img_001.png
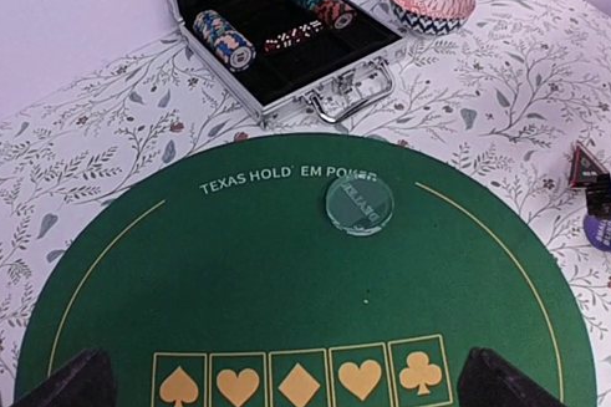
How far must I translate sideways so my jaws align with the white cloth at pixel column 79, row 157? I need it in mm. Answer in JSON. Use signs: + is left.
{"left_mm": 230}

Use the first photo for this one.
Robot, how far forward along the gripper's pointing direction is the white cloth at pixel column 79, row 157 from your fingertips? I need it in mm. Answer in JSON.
{"value_mm": 329}

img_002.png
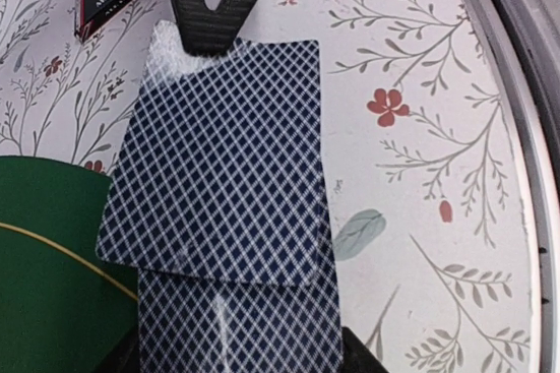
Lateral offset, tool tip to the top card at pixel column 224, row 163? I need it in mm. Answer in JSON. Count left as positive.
{"left_mm": 5}

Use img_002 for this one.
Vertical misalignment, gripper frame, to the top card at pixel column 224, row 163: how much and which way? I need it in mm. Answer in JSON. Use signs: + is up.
{"up_mm": 48}

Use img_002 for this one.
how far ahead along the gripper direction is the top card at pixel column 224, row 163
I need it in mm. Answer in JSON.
{"value_mm": 24}

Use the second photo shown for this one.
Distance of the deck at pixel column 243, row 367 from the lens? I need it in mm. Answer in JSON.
{"value_mm": 76}

